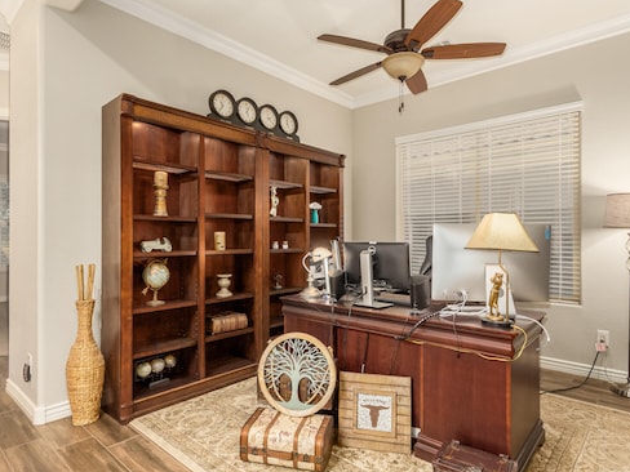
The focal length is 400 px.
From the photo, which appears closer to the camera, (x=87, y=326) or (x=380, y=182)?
(x=87, y=326)

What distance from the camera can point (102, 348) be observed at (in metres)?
2.74

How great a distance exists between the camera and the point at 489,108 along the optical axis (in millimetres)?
4045

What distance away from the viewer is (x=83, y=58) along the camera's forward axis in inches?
106

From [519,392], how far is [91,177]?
9.62 feet

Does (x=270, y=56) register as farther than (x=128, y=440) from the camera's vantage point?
Yes

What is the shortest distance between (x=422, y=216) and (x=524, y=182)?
109 cm

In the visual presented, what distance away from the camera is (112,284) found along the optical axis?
262cm

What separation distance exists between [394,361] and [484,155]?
2.64 m

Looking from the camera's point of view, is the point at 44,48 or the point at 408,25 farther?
the point at 408,25

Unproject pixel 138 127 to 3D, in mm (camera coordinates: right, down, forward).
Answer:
(-1316, -814, 2933)

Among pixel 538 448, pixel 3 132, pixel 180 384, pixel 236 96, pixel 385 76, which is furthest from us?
pixel 3 132

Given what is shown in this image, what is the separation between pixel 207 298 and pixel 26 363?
4.21 ft

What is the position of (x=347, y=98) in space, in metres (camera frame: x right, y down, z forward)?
(0.41, -1.74, 5.01)

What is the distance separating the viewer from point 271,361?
2420 millimetres

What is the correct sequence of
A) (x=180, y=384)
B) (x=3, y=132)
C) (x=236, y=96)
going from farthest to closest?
(x=3, y=132) > (x=236, y=96) > (x=180, y=384)

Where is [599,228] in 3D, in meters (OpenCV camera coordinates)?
(2.41, -0.06, 3.41)

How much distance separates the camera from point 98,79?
9.07ft

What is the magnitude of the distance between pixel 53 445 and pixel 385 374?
196 centimetres

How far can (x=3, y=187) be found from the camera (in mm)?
6938

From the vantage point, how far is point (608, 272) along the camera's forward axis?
3.38 m

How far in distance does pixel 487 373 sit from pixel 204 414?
1810mm

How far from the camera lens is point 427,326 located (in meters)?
2.15
